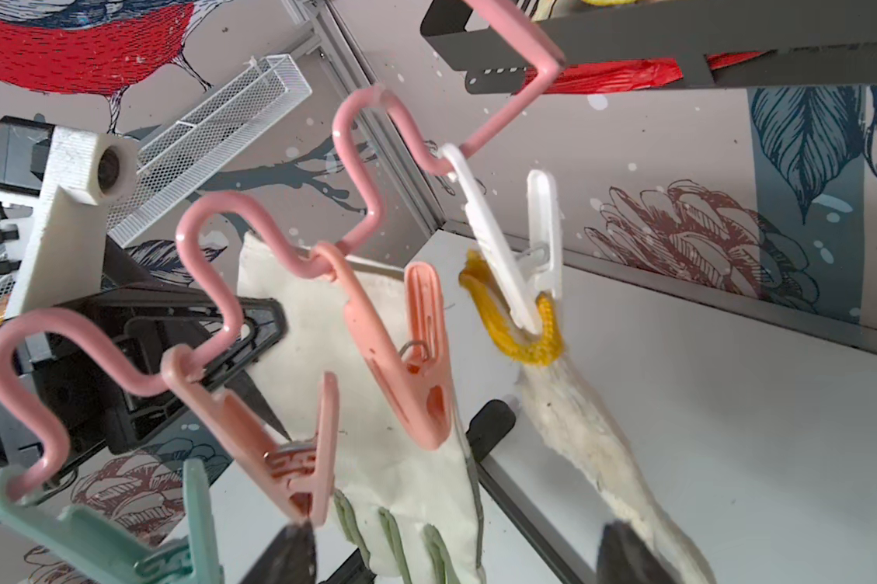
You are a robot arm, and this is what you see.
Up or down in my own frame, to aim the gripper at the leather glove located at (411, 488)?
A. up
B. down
B. down
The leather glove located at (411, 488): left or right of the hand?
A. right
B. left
B. left
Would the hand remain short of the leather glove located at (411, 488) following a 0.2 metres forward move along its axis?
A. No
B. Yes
A. No
